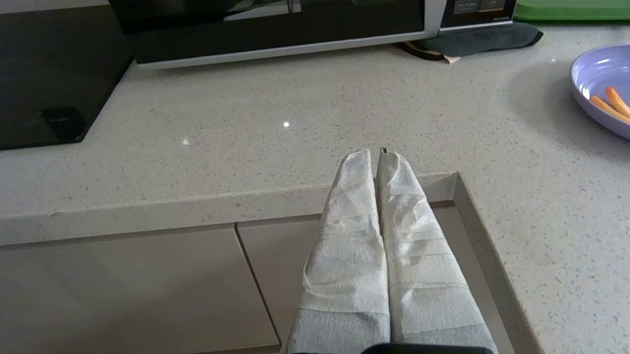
camera range to the dark mat at 474,39:
481 mm
distance from camera to the notch at 457,183:
339 mm
viewer distance to the surface at 587,46:
487 mm
the surface at 355,63 depth estimate:
499 mm
closest between the surface at 455,220 and the surface at 362,58:
the surface at 455,220
the surface at 94,43 observed depth:
573 mm
point-to-point distance the dark mat at 474,39–the notch at 457,183:
245 mm
